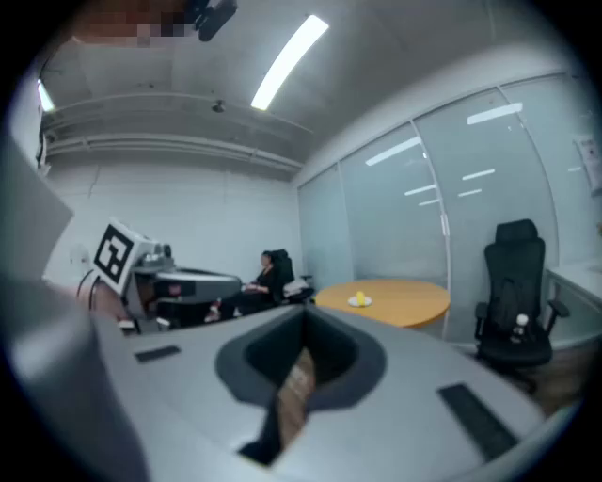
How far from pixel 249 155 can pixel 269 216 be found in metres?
1.132

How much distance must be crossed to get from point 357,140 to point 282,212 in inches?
72.08

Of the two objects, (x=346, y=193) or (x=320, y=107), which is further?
(x=320, y=107)

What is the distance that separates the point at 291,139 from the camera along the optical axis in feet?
8.293

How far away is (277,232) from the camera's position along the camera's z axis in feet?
8.742

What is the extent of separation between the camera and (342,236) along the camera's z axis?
1.930 meters

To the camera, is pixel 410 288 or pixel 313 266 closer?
pixel 410 288

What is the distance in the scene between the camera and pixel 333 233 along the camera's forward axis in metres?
2.070

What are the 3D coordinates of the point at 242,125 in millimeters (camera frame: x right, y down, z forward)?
(-1244, -2282, 2315)

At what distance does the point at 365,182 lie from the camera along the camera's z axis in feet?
5.260

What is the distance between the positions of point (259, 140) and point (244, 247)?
2.156 meters

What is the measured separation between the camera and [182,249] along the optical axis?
1.776m

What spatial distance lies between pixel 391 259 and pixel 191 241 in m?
2.729

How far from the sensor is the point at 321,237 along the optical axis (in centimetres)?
228.7

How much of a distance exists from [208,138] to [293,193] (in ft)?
6.083

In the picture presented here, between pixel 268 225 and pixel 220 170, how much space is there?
137.5 cm

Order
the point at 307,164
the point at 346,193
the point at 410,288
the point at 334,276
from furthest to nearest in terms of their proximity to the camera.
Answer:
1. the point at 307,164
2. the point at 334,276
3. the point at 346,193
4. the point at 410,288

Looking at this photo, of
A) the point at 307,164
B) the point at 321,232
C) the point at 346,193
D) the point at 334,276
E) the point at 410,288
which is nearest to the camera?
the point at 410,288

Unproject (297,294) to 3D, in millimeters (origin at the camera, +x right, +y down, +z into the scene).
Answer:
(-88, 882, 2126)

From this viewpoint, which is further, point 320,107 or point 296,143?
point 296,143

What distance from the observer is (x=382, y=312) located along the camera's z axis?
26.36 inches

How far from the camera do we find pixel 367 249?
1.616m

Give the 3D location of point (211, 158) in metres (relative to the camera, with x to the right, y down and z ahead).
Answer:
(-1.725, -1.482, 2.181)
